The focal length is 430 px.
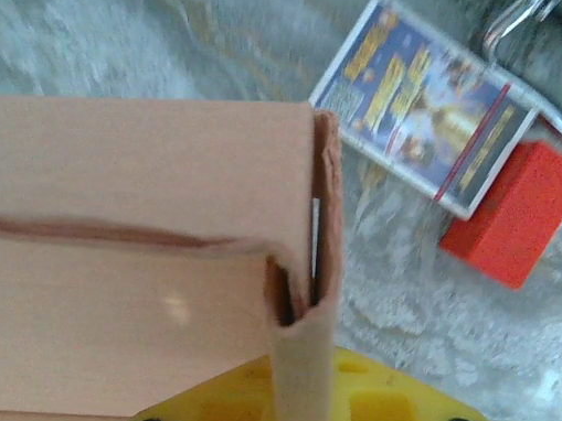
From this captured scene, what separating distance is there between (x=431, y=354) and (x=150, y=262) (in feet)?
0.56

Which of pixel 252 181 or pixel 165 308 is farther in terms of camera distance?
pixel 165 308

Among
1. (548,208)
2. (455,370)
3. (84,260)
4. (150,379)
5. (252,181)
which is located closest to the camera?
(252,181)

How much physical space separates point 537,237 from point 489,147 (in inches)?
1.72

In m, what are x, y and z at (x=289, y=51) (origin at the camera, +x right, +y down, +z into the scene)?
(0.004, -0.072, 0.194)

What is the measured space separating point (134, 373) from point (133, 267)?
39 mm

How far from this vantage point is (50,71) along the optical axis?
190mm

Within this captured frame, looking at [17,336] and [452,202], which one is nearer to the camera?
[17,336]

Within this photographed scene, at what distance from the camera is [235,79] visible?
194mm

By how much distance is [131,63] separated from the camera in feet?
0.63

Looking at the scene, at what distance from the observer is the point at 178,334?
4.12 inches

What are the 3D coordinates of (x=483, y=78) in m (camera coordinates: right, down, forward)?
(0.087, -0.057, 0.181)

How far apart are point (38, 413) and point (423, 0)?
0.717ft

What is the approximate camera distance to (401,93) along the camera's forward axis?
18.0 cm

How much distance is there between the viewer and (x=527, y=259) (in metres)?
0.18

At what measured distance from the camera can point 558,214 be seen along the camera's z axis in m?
0.18

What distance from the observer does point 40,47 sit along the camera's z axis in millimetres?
188

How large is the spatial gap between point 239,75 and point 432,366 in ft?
0.56

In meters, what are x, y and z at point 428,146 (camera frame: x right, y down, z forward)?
(0.064, -0.028, 0.183)

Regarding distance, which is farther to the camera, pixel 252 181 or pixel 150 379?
pixel 150 379

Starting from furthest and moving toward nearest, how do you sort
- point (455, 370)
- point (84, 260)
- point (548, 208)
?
point (455, 370) → point (548, 208) → point (84, 260)

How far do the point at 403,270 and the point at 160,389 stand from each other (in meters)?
0.13

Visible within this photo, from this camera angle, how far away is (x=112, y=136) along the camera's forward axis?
70 millimetres
